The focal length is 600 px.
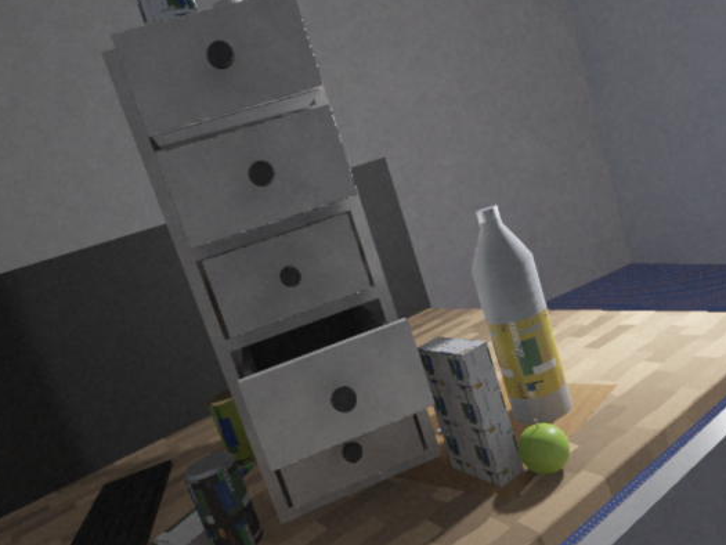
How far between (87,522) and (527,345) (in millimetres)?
756

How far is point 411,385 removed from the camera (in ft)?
2.16

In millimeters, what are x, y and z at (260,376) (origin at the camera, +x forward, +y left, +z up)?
(622, 105, -108)

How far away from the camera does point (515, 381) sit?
84.7cm

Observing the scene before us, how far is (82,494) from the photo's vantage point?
1.16m

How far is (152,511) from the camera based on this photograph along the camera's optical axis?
0.95 meters

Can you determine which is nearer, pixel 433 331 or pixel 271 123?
pixel 271 123

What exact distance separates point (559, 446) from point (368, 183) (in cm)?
107.5

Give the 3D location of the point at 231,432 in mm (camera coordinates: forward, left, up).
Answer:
(1033, 225, -275)

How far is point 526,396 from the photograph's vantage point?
843 mm

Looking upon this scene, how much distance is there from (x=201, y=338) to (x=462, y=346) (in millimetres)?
835

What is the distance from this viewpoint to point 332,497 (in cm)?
81.8

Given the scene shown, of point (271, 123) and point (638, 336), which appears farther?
point (638, 336)

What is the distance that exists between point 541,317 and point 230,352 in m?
0.42

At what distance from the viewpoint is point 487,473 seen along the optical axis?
0.74 m

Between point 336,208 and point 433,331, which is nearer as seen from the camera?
point 336,208

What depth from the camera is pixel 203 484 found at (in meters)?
0.74

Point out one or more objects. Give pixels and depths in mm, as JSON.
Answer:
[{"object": "bottle", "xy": [519, 324], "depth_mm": 821}, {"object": "box", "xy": [470, 408], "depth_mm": 717}, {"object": "keyboard", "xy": [111, 536], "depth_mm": 899}, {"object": "can", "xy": [223, 505], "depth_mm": 744}]
